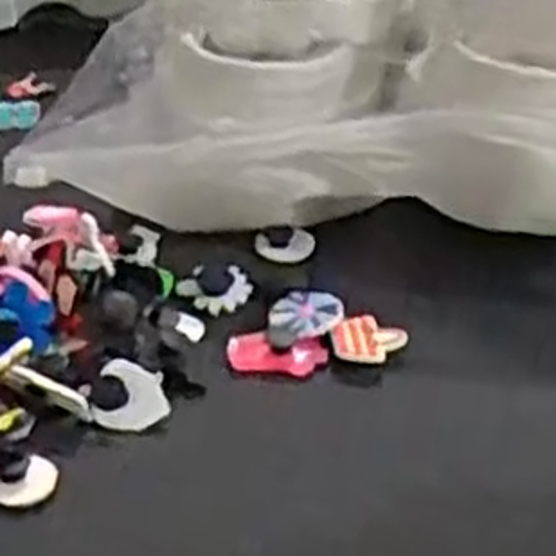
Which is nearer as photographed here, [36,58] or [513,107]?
[513,107]

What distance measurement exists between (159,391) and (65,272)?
0.190 feet

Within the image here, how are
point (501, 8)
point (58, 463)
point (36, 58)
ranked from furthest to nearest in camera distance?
point (36, 58) → point (501, 8) → point (58, 463)

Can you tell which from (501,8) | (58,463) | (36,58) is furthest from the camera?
(36,58)

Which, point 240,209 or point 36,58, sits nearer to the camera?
point 240,209

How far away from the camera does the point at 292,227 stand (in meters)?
0.47

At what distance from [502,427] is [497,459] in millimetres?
13

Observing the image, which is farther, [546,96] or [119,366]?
[546,96]

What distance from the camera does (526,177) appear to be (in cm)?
43.5

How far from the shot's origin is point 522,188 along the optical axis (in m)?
0.44

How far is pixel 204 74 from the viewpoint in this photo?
0.46 metres

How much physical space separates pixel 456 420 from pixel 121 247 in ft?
0.50

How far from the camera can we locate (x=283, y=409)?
40.3 centimetres

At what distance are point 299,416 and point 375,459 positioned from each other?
0.099 ft

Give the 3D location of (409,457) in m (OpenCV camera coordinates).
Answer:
(0.043, 0.059, 0.388)

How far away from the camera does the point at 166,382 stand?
1.315 feet

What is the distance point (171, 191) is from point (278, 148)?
46 millimetres

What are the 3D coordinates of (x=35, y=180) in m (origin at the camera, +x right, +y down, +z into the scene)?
(-0.096, -0.038, 0.458)

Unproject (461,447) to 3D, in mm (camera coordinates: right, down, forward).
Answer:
(61, 56, 389)

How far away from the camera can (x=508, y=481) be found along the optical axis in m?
0.38

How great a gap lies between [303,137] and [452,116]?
0.06 m

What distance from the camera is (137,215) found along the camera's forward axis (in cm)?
47.1

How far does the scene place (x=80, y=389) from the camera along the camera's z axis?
0.39 m
